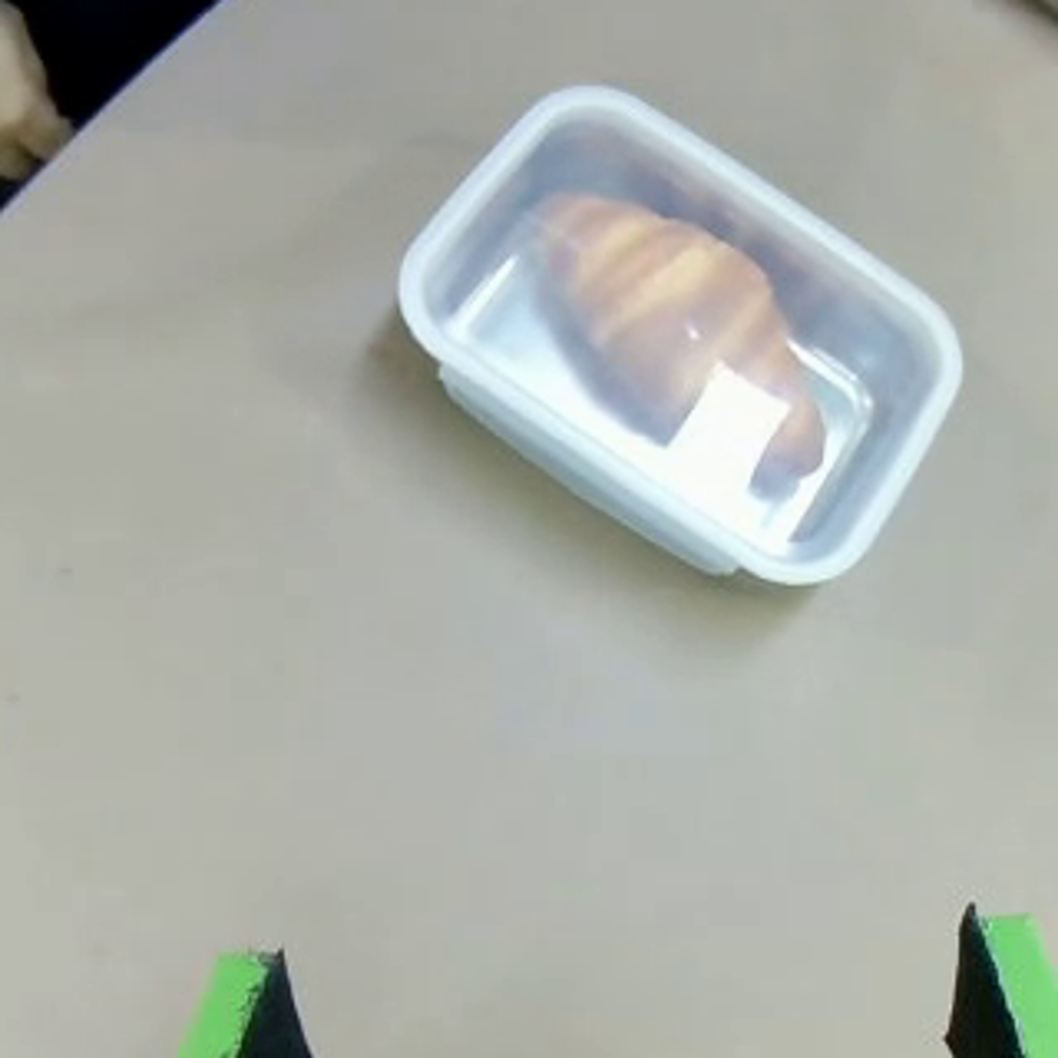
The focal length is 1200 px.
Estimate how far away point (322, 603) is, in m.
0.436
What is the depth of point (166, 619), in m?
0.424
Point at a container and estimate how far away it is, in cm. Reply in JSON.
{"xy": [662, 332], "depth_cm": 43.7}
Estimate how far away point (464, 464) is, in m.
0.456
